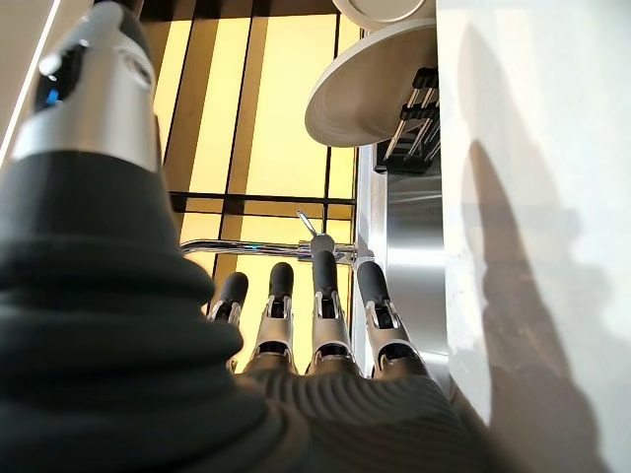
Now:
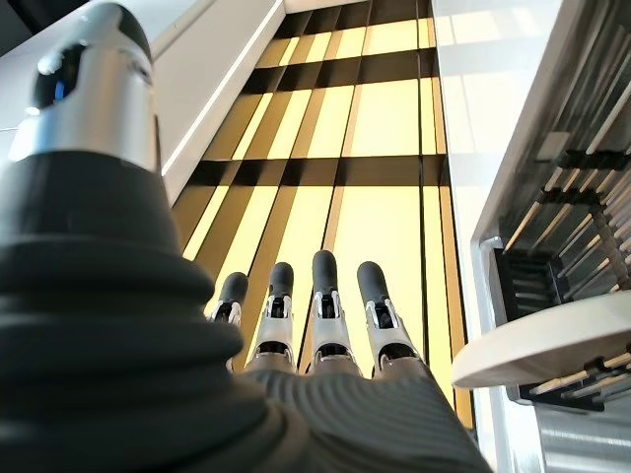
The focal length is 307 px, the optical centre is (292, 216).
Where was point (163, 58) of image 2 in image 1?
out of view
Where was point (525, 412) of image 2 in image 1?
[381, 175]
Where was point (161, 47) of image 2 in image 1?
out of view
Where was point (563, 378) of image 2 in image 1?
[393, 133]
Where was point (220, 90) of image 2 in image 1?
out of view
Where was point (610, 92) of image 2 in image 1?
out of view
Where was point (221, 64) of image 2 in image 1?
out of view
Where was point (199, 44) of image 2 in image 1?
out of view
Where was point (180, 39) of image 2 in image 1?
out of view
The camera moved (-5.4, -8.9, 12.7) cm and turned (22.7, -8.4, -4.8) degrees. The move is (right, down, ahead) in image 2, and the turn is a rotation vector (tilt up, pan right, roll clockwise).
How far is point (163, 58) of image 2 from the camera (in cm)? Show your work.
In image 1: out of view, so can't triangulate
Estimated depth ≈ 90.3 cm
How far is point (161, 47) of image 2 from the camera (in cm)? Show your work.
In image 1: out of view, so can't triangulate
Estimated depth ≈ 89.3 cm
